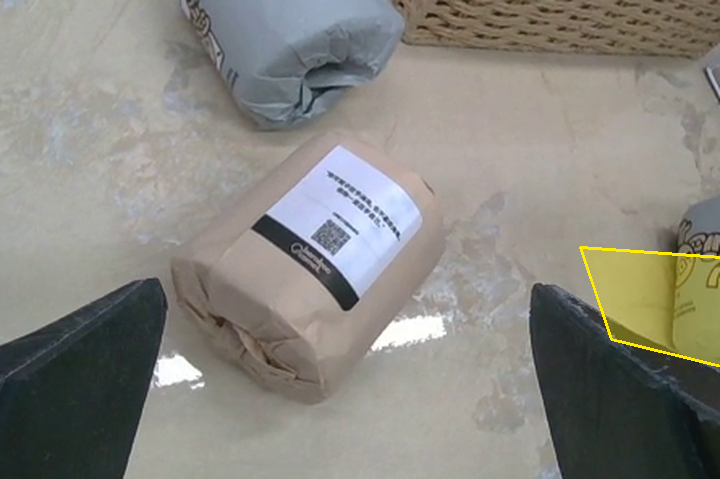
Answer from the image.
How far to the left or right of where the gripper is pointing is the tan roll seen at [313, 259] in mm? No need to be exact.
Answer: In the left-right direction, the tan roll seen at [313, 259] is displaced from the claw by 21 mm to the left.
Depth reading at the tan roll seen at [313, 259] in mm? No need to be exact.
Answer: From the viewpoint of this photo, the tan roll seen at [313, 259] is 289 mm away.
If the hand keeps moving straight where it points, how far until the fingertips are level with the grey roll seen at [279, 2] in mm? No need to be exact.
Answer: Measured along the approach axis, the fingertips are short of the grey roll seen at [279, 2] by 237 mm.
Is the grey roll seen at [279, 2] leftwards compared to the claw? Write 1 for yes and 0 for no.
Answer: 1
